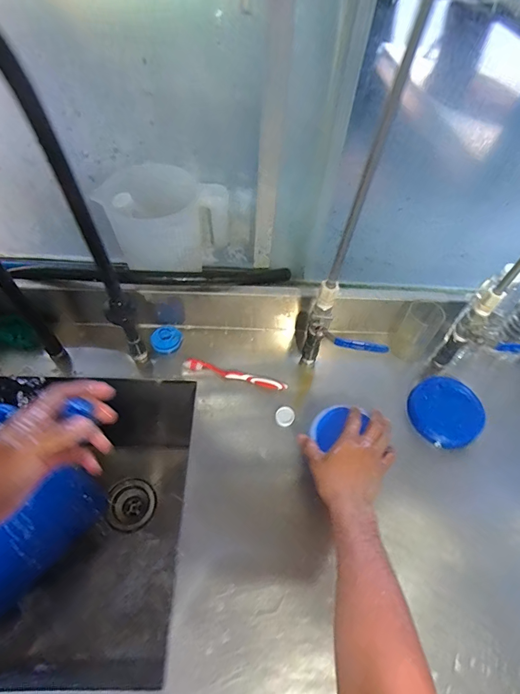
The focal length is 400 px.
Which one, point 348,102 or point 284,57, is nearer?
point 284,57

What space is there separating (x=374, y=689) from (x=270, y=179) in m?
0.60

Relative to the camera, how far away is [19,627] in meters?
0.77

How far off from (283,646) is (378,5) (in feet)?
2.56

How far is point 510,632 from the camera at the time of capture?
0.55m

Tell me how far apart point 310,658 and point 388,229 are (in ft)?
2.13

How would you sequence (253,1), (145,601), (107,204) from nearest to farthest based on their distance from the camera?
(253,1) → (107,204) → (145,601)

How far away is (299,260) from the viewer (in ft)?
2.46

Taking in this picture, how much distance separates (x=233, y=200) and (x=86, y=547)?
759 mm

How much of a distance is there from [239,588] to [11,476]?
1.183 feet

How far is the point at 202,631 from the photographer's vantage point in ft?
1.69

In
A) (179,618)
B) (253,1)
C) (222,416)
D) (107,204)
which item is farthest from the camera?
(222,416)

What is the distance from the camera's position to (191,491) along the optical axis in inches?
23.97

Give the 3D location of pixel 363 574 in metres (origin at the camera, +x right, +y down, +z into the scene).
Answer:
(0.106, 0.233, 0.410)

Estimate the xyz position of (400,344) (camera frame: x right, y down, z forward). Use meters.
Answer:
(0.263, -0.005, 0.748)

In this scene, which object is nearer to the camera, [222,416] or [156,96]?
[156,96]

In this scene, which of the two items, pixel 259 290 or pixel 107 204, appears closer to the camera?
pixel 107 204

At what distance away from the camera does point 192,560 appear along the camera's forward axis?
0.56 m

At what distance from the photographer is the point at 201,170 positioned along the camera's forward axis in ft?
2.14

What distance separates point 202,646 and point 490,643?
37.9cm

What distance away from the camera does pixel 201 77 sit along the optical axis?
0.54 meters

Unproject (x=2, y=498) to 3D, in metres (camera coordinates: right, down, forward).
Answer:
(-0.211, 0.124, 0.328)

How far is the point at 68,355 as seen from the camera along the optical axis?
72.1 centimetres
